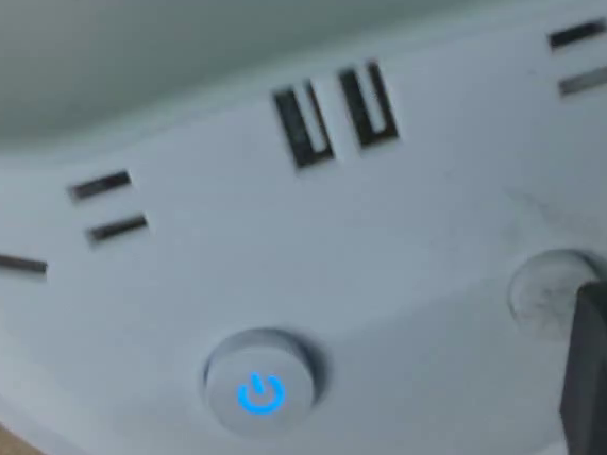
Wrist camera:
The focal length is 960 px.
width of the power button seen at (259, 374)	1.5cm.
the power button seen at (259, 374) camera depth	13.4cm.
